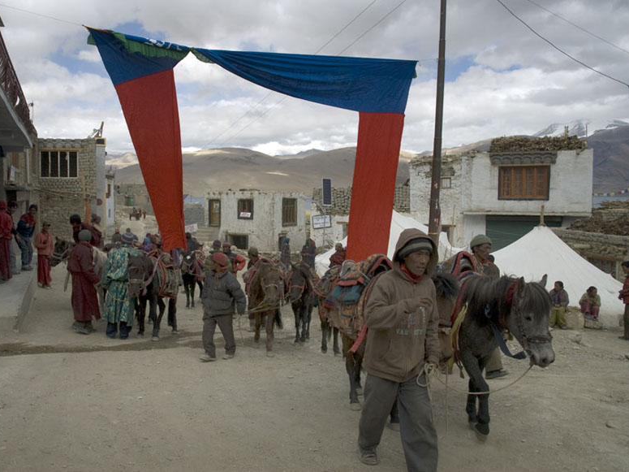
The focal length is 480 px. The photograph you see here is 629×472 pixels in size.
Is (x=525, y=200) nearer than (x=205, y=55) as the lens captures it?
No

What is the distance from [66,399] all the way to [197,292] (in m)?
9.13

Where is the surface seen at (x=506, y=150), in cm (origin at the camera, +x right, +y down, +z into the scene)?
(878, -389, 2201)

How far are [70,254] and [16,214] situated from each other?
1153 cm

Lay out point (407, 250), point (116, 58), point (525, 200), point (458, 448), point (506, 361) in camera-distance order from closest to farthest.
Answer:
1. point (407, 250)
2. point (458, 448)
3. point (116, 58)
4. point (506, 361)
5. point (525, 200)

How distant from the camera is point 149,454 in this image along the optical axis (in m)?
3.78

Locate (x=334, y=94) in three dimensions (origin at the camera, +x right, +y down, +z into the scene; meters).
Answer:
(0.27, -1.90, 6.50)

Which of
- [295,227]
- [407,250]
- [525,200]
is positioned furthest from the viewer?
[295,227]

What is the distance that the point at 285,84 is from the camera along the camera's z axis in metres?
6.33

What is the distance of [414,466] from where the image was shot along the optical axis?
132 inches

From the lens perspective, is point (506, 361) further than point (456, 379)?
Yes

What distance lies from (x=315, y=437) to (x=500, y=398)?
2.30 meters

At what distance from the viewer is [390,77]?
6.64 meters

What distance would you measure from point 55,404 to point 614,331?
1170cm

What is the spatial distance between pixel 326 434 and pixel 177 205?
3694 millimetres

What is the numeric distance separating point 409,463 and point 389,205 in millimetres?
3855

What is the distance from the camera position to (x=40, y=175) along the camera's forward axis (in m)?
23.0

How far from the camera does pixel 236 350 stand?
7427mm

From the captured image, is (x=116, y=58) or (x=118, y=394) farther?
(x=116, y=58)

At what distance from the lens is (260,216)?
3039 cm

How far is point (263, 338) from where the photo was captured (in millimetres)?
8649

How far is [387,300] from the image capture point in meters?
3.40

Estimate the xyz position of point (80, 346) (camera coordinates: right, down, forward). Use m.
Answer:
(-3.47, 1.64, 7.17)
